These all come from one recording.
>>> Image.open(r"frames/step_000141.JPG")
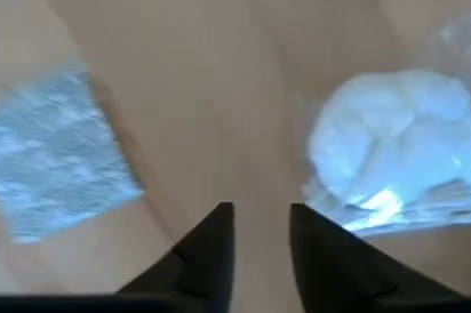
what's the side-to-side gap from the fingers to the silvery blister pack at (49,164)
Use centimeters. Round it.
I'd say 11 cm to the left.
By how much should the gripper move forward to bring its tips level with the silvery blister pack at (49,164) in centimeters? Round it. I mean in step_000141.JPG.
About 10 cm.
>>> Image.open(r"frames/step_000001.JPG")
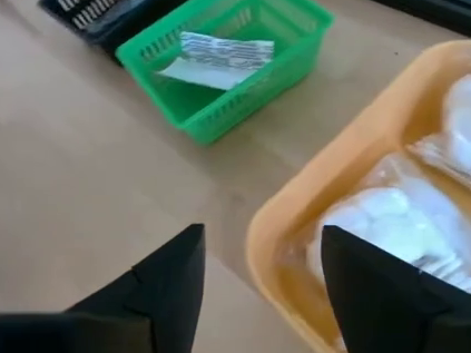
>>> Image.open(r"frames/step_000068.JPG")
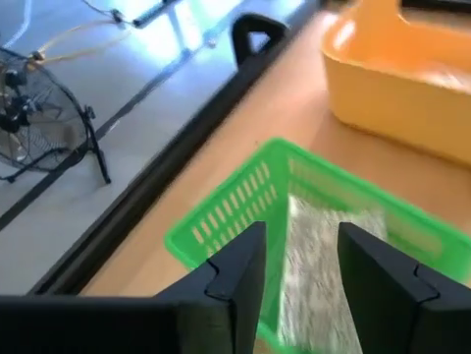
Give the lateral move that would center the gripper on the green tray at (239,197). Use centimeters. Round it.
I'd say 3 cm to the left.
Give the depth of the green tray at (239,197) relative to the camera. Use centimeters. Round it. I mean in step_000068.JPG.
It's roughly 23 cm from the lens.
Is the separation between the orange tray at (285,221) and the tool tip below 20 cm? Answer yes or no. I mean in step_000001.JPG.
Yes.
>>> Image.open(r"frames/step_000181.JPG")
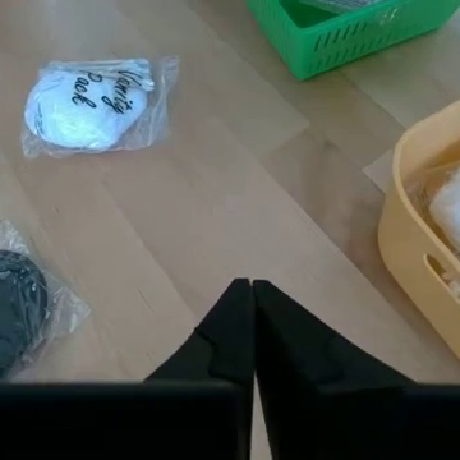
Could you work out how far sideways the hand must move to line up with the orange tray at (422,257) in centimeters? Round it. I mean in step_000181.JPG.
Roughly 8 cm to the right.
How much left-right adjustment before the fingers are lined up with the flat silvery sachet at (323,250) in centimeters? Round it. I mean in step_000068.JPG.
It's 2 cm to the right.
